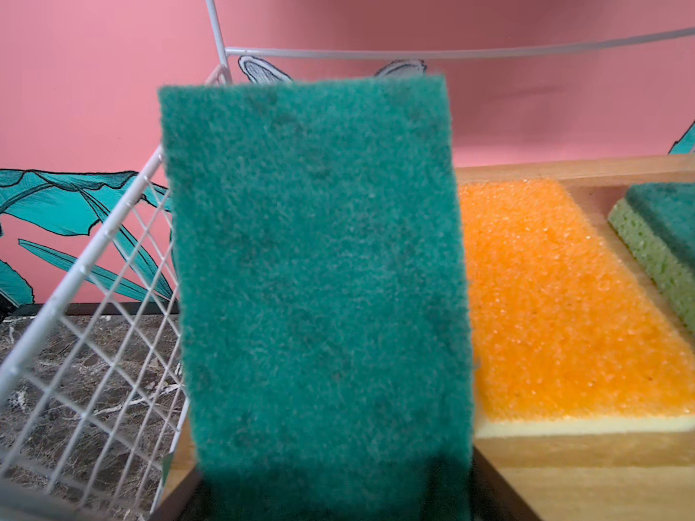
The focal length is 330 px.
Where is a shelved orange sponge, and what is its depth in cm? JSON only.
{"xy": [586, 364], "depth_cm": 10.6}
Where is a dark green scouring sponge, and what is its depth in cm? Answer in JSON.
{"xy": [321, 255], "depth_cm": 7.3}
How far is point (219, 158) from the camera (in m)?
0.072
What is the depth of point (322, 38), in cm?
28.1
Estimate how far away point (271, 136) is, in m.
0.073
